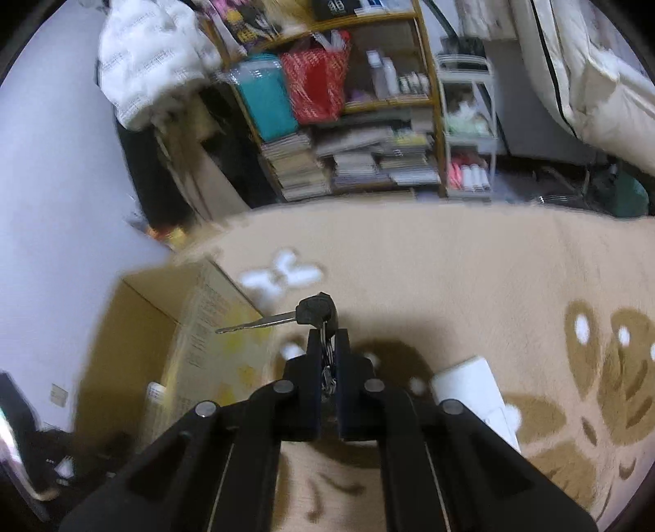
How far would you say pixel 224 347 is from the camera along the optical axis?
167 mm

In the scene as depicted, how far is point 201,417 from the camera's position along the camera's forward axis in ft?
0.206

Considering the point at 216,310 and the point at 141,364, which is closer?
the point at 216,310

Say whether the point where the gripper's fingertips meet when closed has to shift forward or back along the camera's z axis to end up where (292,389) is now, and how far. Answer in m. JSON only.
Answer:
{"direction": "back", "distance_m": 0.050}

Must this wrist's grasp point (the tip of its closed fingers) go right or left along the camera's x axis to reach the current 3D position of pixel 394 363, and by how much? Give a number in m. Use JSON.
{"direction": "right", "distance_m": 0.054}

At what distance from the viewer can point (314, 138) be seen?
34.64 inches

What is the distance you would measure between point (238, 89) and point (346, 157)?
481mm

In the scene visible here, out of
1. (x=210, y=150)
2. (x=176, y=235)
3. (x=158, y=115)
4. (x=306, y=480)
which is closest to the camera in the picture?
(x=306, y=480)

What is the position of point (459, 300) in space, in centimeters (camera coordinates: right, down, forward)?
(12.3, 2.7, 21.1)

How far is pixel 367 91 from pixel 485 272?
2.888 ft

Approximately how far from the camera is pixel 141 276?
0.201 metres

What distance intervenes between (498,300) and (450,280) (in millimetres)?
53

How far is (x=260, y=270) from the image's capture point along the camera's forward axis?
310mm

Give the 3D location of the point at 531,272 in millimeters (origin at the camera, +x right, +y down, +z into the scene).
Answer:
(213, 1, 200)

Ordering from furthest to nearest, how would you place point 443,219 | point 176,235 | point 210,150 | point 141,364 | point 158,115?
point 176,235, point 210,150, point 158,115, point 443,219, point 141,364

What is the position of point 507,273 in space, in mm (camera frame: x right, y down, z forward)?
(184, 2, 210)

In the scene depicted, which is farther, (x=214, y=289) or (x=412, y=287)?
(x=412, y=287)

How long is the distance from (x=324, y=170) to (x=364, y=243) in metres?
0.741

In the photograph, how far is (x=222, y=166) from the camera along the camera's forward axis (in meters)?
0.896

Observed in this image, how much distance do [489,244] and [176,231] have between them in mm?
1089

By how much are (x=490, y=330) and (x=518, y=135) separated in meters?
1.183

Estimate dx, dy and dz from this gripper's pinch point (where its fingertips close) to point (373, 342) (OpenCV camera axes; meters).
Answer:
(0.039, 0.025, 0.081)

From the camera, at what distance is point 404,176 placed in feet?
2.964

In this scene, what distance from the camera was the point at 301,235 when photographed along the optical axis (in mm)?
337

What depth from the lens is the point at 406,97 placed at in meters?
0.679

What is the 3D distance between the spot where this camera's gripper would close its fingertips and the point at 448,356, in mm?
117
